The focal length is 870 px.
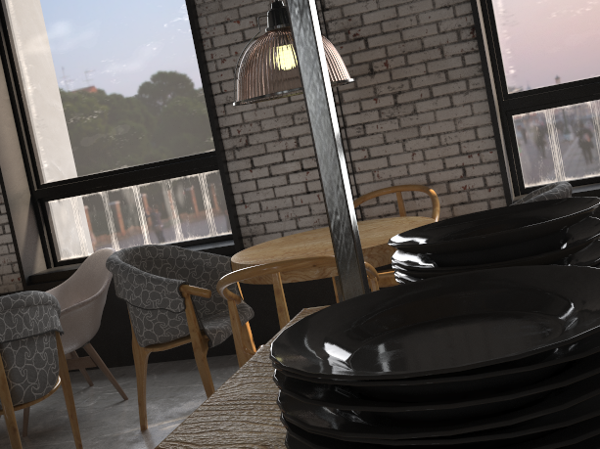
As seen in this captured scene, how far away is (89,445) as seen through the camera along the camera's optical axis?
425 cm

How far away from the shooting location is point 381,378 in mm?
607

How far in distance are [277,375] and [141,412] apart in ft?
12.3

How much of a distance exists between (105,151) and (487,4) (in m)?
2.68

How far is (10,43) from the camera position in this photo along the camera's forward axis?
19.3ft

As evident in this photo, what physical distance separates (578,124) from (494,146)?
0.55 metres

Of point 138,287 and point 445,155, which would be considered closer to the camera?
point 138,287

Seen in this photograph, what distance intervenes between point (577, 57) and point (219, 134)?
2.13 m

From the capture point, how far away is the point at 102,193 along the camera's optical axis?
233 inches

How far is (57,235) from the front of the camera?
6.08m

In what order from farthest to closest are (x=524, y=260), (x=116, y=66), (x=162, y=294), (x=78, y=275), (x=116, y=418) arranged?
(x=116, y=66) > (x=78, y=275) > (x=116, y=418) > (x=162, y=294) > (x=524, y=260)

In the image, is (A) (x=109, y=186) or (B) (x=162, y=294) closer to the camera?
(B) (x=162, y=294)

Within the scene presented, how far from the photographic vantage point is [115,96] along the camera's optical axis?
5781 mm

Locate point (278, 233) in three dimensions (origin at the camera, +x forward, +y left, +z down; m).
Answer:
(5.30, 0.13, 0.05)

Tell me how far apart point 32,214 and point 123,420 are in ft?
6.60

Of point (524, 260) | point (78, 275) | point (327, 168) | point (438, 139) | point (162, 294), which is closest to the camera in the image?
point (524, 260)

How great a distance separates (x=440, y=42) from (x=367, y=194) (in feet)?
3.08

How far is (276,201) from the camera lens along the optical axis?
5.27 meters

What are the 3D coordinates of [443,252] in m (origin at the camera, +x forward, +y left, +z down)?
(0.99, -0.16, 0.03)

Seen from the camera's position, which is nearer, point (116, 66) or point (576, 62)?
point (576, 62)

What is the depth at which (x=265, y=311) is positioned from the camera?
5.37 m

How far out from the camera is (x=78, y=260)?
601 cm

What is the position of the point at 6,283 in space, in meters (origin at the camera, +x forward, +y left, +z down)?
(5.91, 2.02, 0.40)
